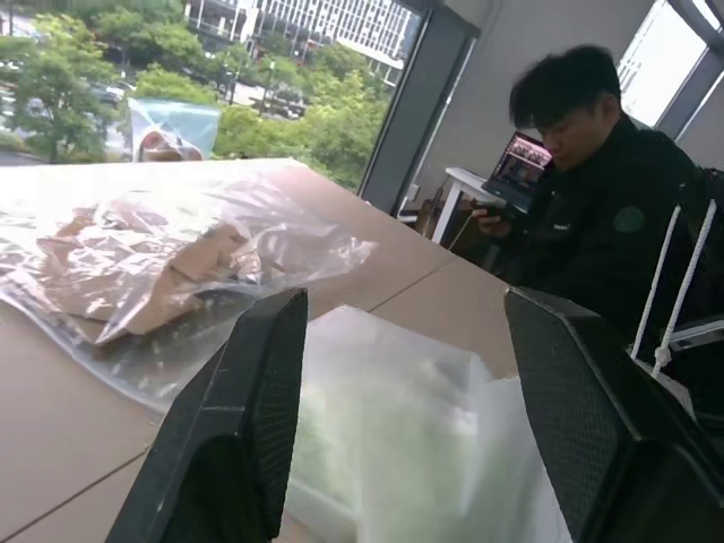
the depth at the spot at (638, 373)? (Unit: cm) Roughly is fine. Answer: About 7 cm.
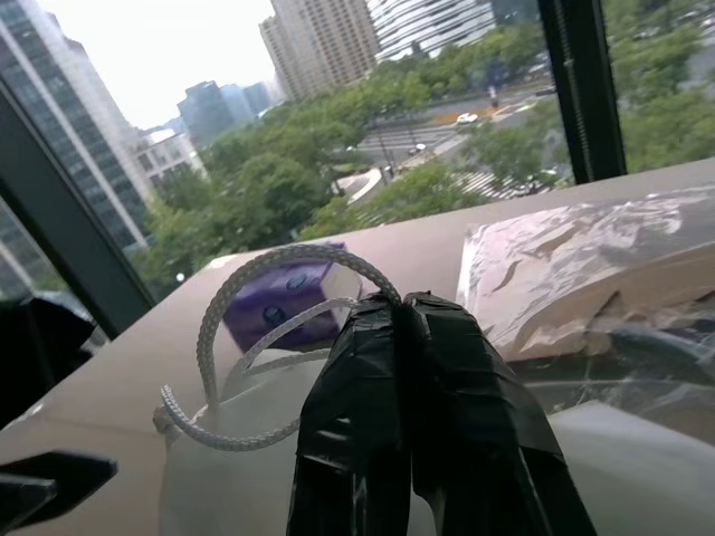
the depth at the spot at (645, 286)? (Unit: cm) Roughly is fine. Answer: About 26 cm.
